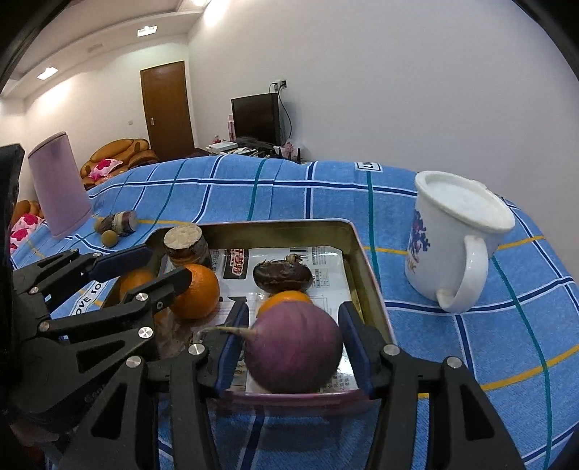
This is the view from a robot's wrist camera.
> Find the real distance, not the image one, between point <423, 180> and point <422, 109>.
about 1025mm
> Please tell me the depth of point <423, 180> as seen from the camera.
about 156mm
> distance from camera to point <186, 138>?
about 3680mm
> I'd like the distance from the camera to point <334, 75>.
about 1061mm
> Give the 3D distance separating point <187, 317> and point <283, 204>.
about 183mm
